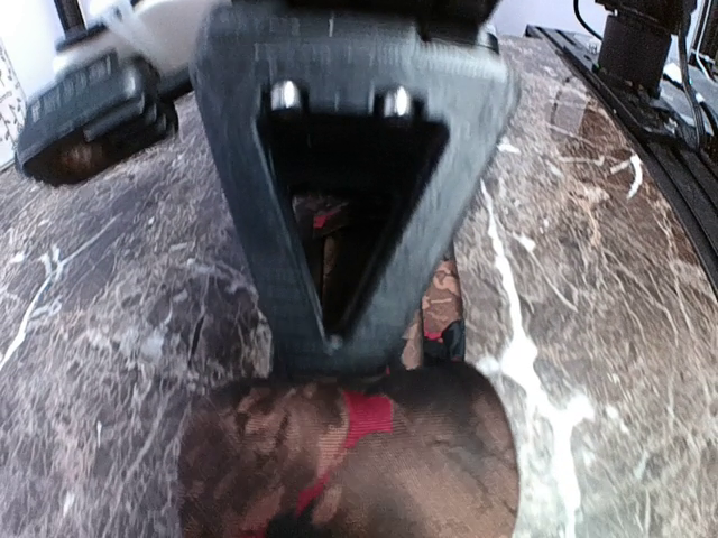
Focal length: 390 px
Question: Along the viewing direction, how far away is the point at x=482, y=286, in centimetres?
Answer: 14.0

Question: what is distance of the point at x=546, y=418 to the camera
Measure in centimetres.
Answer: 10.5

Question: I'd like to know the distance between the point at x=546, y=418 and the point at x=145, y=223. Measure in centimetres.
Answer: 19.7

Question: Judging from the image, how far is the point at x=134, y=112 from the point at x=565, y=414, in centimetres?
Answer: 16.3

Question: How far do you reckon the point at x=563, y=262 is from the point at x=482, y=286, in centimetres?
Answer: 4.0

